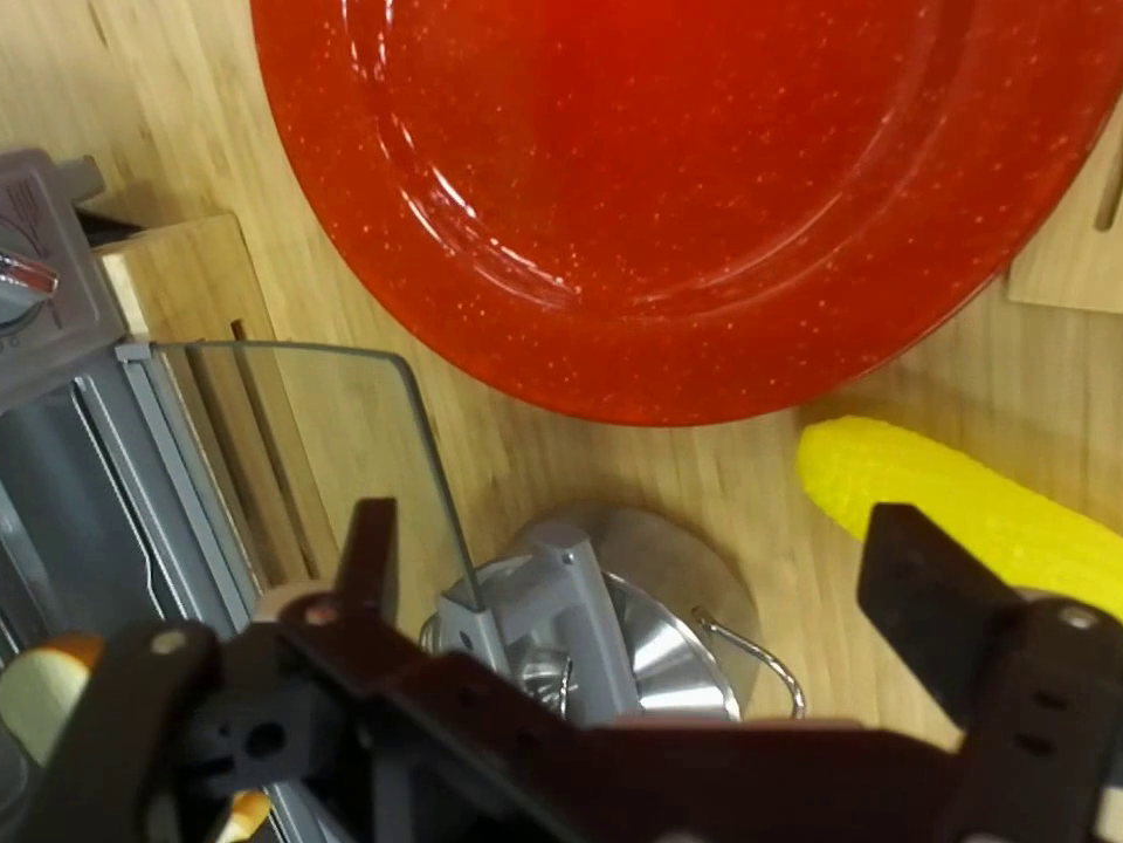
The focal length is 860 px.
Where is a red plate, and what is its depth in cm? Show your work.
Pixel: (667, 200)
Endpoints: (316, 212), (1046, 212)
Span in pixels = 1046 - 316 = 730 px
Physical span ≈ 23.7 cm
Distance = focal length * physical span / span in pixels = 860 * 23.7 / 730 = 27.9 cm
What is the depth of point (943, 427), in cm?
27.5
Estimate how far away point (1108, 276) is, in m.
0.235
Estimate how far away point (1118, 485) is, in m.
0.257
